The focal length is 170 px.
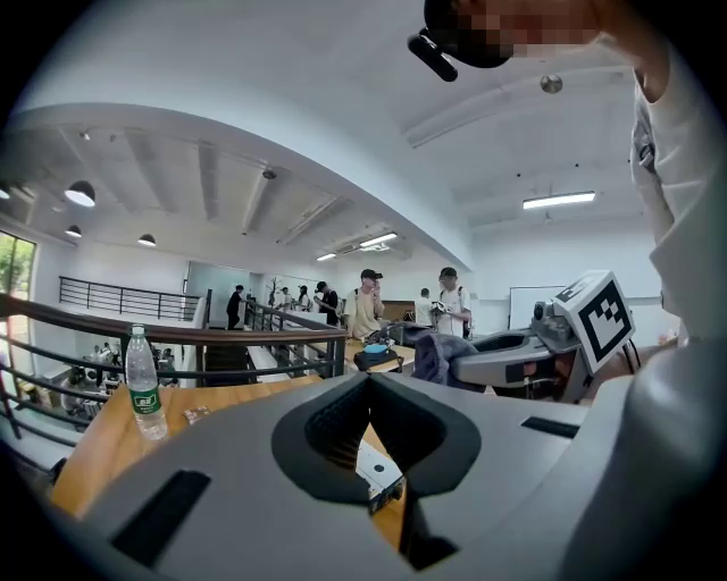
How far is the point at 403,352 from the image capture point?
1618mm

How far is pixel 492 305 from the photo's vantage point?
3.285 meters

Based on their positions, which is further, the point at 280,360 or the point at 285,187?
the point at 285,187

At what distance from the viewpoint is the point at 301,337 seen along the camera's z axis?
984 millimetres

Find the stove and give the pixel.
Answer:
(375,472)

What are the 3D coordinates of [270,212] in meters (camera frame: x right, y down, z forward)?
(-2.553, -2.109, 4.153)

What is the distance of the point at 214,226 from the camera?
13.832 feet

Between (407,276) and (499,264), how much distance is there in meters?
2.483

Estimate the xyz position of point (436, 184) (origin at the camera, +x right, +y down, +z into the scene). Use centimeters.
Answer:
(117.9, -170.6, 240.8)

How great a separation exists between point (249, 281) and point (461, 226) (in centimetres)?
639.5

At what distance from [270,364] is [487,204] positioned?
5009 mm

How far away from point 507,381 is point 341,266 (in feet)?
21.748

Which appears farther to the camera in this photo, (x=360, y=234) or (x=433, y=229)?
(x=360, y=234)

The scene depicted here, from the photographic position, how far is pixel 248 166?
2.500m

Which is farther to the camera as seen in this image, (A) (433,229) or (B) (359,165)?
(A) (433,229)

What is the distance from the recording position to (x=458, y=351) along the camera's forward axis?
0.536ft

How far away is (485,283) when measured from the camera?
3.412 m

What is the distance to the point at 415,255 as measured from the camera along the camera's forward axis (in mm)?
4928
